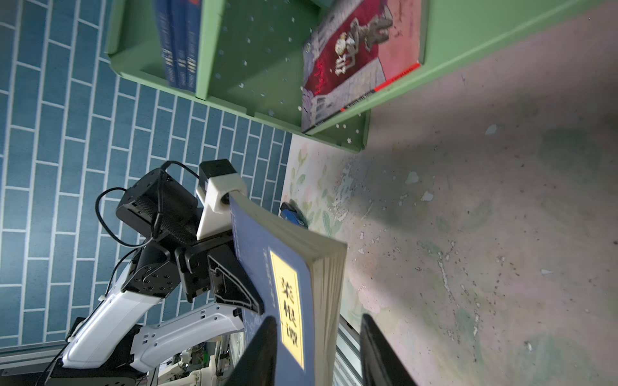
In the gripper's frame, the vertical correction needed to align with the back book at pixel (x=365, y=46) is 120 mm up.
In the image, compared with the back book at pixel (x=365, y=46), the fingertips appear lower.
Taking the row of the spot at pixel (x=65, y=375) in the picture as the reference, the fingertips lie above it.
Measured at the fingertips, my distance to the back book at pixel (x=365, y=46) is 243 mm.
